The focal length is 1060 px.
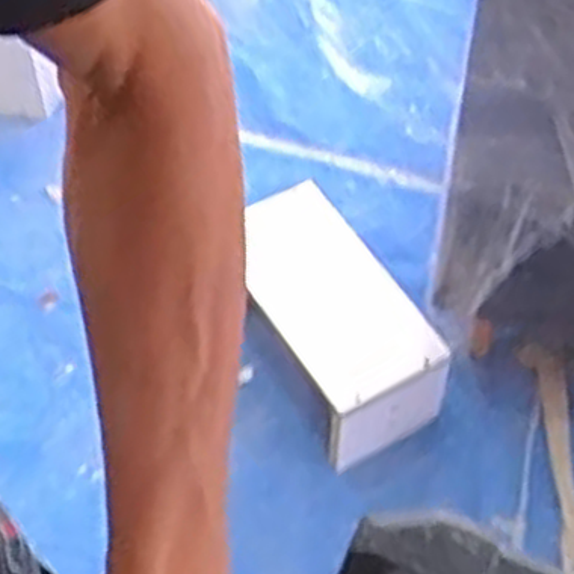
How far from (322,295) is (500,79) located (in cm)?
44.9

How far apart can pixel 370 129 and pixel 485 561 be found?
156.2 cm

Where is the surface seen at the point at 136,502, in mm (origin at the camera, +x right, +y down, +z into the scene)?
(-57, 82, 408)

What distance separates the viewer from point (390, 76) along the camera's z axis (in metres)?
2.03

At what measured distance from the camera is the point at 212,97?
0.41 meters

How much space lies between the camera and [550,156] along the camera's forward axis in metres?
1.22

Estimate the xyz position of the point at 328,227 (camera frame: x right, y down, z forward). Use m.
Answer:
(0.062, -0.088, 1.574)

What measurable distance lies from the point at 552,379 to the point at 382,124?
614mm

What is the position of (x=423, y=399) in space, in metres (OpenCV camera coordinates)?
(0.192, 0.158, 1.479)

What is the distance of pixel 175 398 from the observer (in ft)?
1.33

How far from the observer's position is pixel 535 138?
1219mm

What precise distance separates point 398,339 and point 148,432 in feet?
3.41

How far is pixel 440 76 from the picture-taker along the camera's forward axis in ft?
6.55

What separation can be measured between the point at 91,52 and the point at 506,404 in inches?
51.32

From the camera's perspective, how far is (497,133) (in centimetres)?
123.5

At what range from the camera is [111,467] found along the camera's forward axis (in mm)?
416

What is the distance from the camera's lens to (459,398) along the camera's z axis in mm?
1555

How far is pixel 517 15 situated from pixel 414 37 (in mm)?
1016
